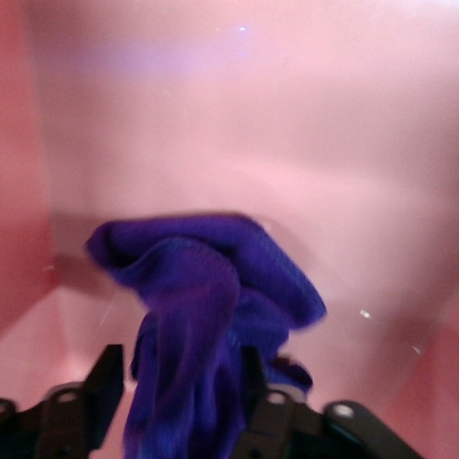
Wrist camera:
The lateral correction needed for the cloth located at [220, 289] is to the right.
The up/down move of the end effector in its own frame that lines it up with the cloth is 3.4cm up.
